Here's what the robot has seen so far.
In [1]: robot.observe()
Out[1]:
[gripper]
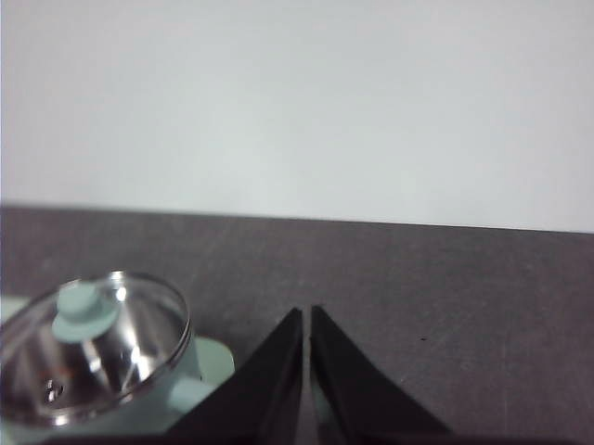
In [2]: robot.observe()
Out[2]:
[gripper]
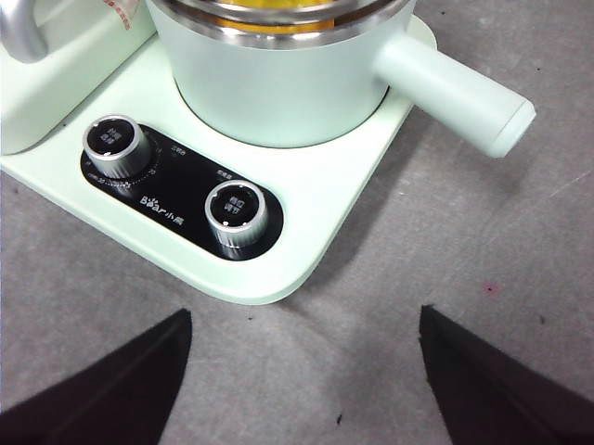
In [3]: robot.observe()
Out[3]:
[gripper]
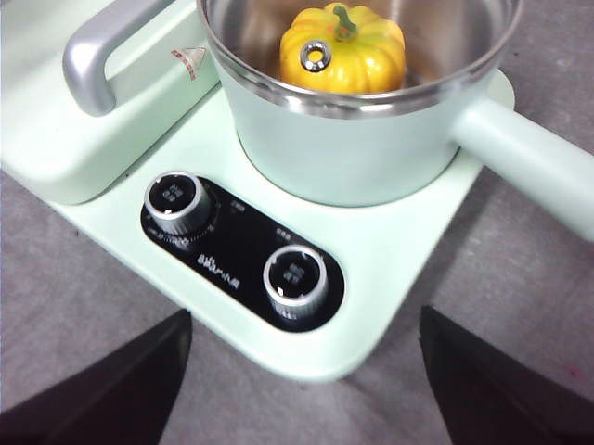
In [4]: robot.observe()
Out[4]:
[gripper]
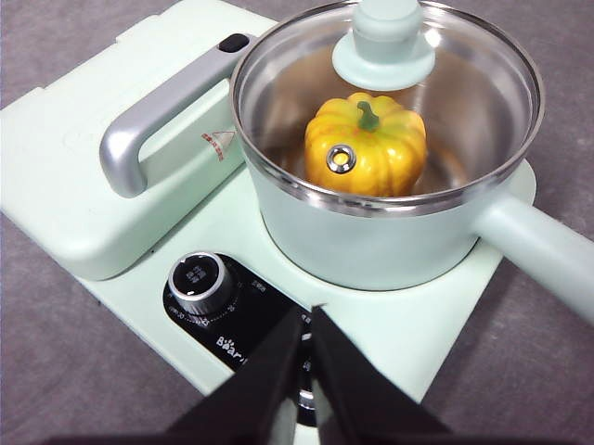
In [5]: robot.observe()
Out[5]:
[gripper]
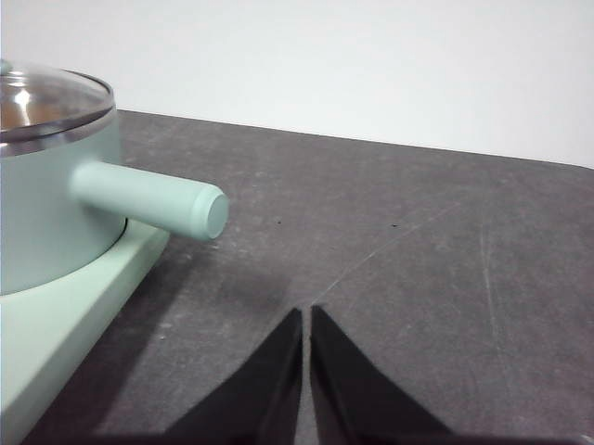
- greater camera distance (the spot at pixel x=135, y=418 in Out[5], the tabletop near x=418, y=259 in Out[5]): The tabletop near x=418, y=259 in Out[5]
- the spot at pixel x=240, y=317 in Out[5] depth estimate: 32 cm
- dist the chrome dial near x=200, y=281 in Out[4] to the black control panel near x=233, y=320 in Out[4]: 3 cm
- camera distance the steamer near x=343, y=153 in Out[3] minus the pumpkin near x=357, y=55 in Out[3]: -4 cm
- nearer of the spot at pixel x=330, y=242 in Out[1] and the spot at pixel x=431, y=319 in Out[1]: The spot at pixel x=431, y=319 in Out[1]
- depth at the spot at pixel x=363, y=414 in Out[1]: 7 cm
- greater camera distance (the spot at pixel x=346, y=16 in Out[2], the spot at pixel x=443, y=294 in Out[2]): The spot at pixel x=443, y=294 in Out[2]
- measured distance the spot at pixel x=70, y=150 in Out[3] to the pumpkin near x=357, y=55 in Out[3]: 18 cm
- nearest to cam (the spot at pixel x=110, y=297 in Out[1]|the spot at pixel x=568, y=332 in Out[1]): The spot at pixel x=110, y=297 in Out[1]
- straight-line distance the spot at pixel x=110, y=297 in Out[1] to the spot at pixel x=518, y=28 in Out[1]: 62 cm
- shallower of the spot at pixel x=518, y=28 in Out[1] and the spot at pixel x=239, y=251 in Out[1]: The spot at pixel x=518, y=28 in Out[1]
